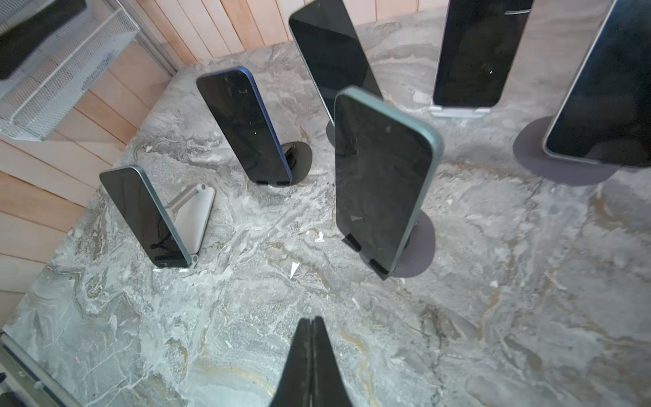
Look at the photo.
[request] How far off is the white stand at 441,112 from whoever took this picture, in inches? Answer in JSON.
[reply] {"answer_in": 12.0}
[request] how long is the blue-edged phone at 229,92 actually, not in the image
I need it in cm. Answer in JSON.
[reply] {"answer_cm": 14.4}
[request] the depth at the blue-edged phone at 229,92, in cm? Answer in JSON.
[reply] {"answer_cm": 24.0}
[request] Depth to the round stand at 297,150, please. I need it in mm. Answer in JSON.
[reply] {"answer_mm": 372}
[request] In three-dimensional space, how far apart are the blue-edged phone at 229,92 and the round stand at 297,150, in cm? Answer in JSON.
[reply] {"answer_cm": 15.0}
